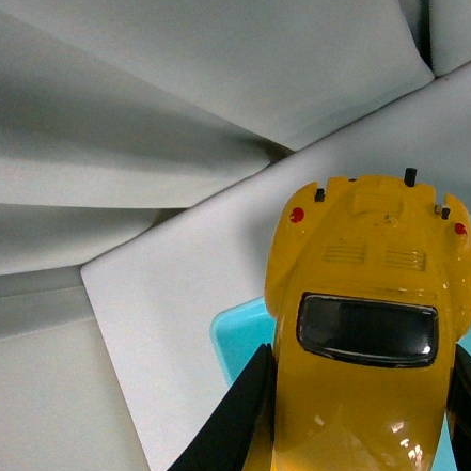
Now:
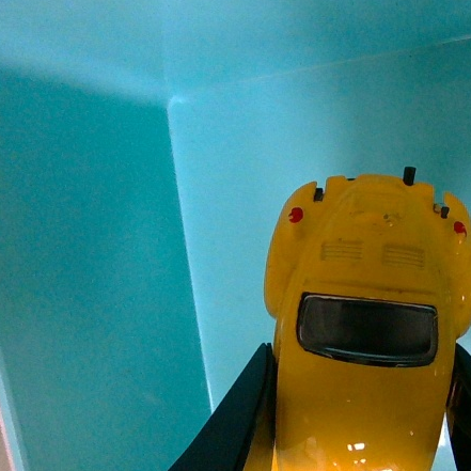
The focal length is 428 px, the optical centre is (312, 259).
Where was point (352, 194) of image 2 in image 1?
moved
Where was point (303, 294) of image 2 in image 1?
moved
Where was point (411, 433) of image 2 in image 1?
moved
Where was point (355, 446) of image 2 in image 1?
moved
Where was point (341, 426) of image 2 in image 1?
moved
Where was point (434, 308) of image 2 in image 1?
moved
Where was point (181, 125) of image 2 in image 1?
hidden
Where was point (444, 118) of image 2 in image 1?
hidden
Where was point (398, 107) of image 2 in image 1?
hidden
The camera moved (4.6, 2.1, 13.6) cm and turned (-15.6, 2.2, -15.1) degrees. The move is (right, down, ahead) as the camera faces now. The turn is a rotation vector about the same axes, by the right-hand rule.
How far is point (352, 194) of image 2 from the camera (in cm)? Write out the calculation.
In image 1: it moved, so can't triangulate
Estimated depth ≈ 8.6 cm
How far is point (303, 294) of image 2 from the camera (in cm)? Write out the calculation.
In image 1: it moved, so can't triangulate
Estimated depth ≈ 8.1 cm
